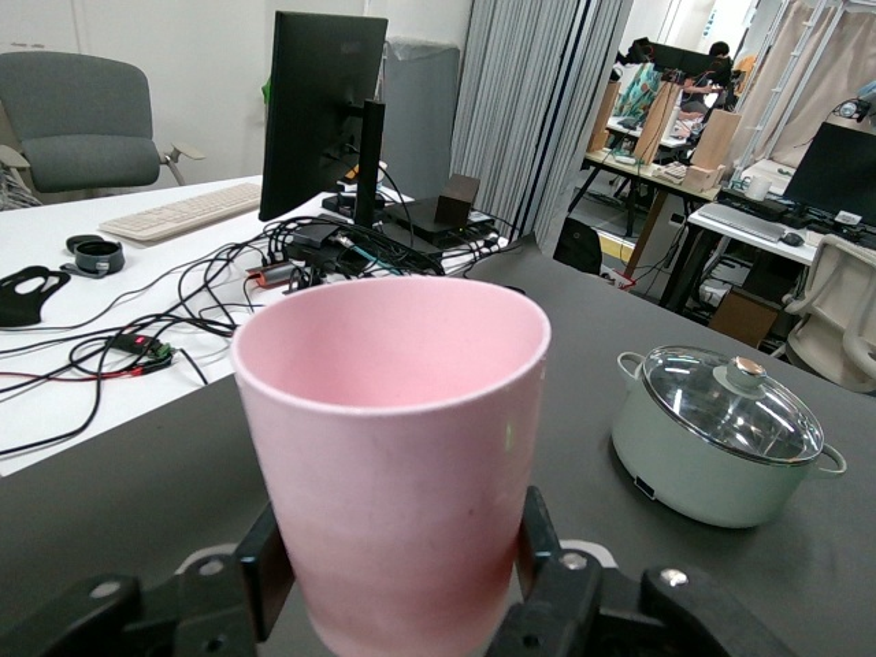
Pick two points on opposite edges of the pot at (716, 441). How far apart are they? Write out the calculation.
True size: about 21.5 cm
Edges: (722, 526), (735, 359)
Size in the image = sqrt((735 - 722)^2 + (526 - 359)^2) = 168 px
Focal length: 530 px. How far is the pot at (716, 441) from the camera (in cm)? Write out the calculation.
Distance = focal length * true size / size in the image = 530 * 21.5 / 168 = 67.8 cm
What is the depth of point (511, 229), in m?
1.404
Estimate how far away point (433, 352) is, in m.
0.150
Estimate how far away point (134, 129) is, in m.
1.888
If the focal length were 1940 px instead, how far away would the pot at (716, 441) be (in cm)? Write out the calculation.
Distance = focal length * true size / size in the image = 1940 * 21.5 / 168 = 248.3 cm
